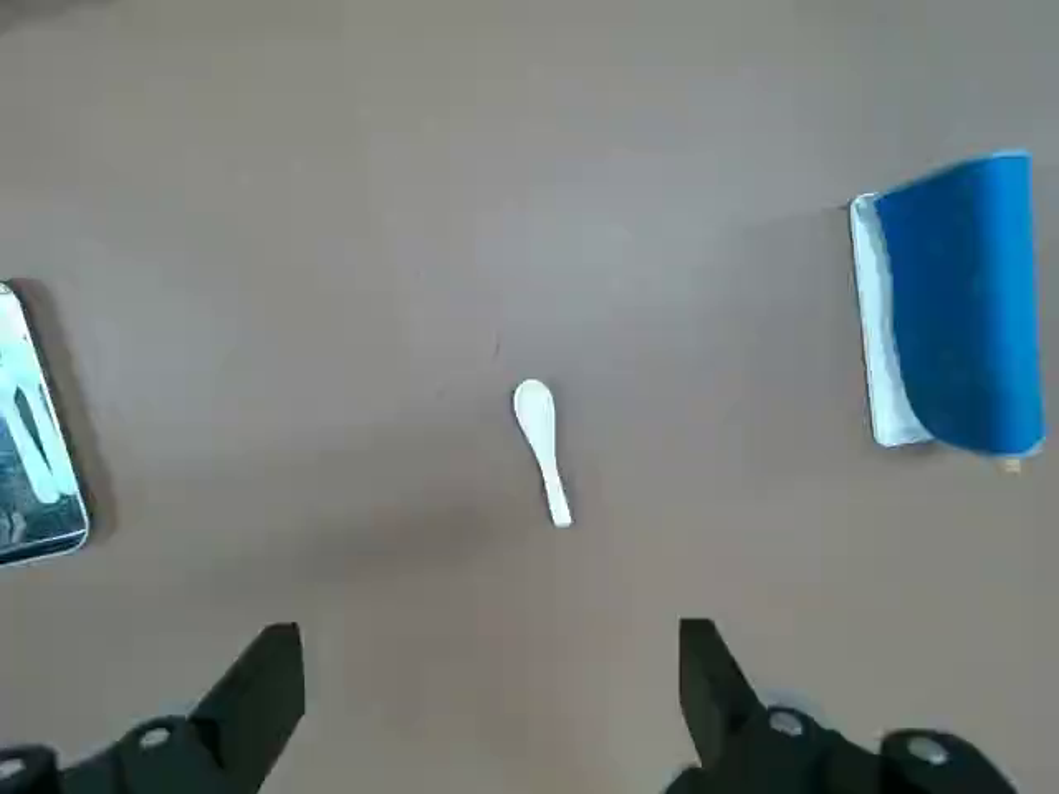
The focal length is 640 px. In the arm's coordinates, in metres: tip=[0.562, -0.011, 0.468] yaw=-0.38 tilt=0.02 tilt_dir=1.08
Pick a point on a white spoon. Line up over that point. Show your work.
White spoon: at (535, 406)
Spot straight below the gripper: (523, 412)
Gap right in the image ≈ 0.012 m
Gap up in the image ≈ 0.006 m
Image right, in the arm's axes = (cos(yaw), sin(yaw)) = (cos(-0.38), sin(-0.38)) = (0.929, -0.371)
Image up, in the arm's axes = (-sin(yaw), cos(yaw)) = (0.371, 0.929)
Move = gap right × image right + gap up × image up = 0.012 × (0.929, -0.371) + 0.006 × (0.371, 0.929) = (0.013, 0.001) m
New position = tip + move = (0.562, -0.011) + (0.013, 0.001) = (0.575, -0.010) m
Length of the move = √(0.013² + 0.001²) = 0.013 m
Lined up already (within 0.02 m)? 0.013 < 0.02, so yes
